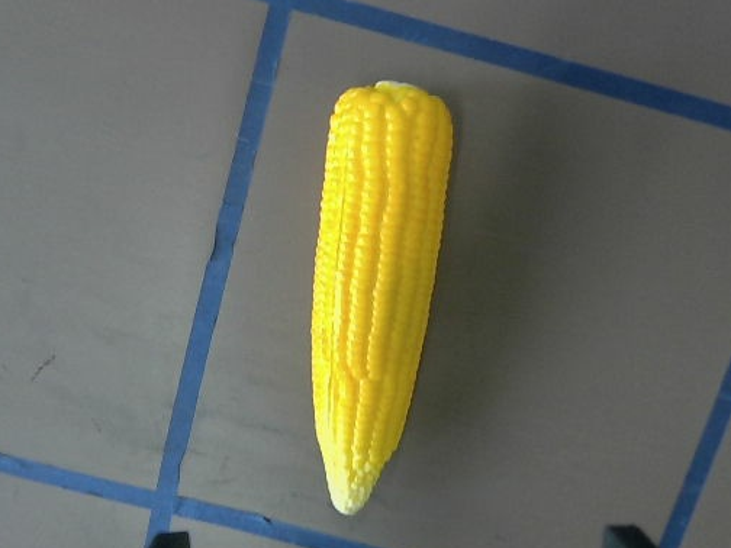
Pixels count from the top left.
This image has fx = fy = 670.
1. Tell me how far into the scene the point at (688, 358) sits, measured from the camera.
30.9 cm
2. Depth to the point at (331, 194), please.
26.4 cm
3. Between the point at (485, 473) and the point at (113, 228), what's the distance?
20.6 cm
4. How far off is the point at (485, 473) from whoever took this picture?
31.7 cm
5. Report the depth value at the point at (113, 228).
29.9 cm
6. Taking depth into account, what's the distance between the point at (617, 231) and the point at (331, 194)?
13.0 cm
7. how far away is the point at (488, 239) from the camera in this shot
30.2 cm
